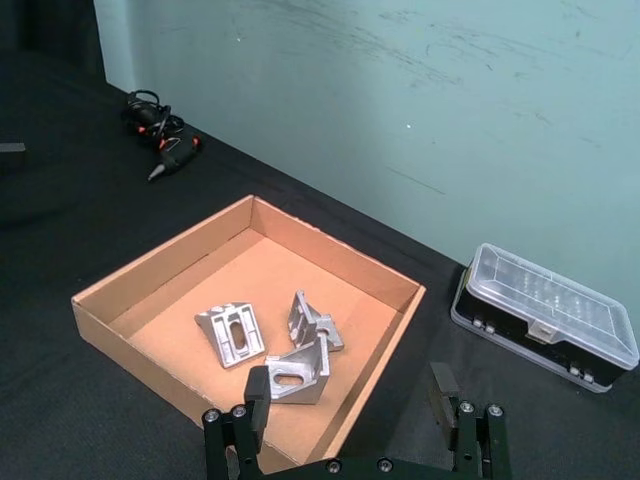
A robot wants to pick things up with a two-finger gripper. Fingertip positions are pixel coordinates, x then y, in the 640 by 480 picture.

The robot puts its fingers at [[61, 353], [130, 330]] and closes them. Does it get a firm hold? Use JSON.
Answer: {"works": true}

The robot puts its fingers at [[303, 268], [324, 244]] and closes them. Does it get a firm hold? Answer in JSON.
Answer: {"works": true}

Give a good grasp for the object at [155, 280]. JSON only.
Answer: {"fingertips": [[349, 358], [403, 386]]}

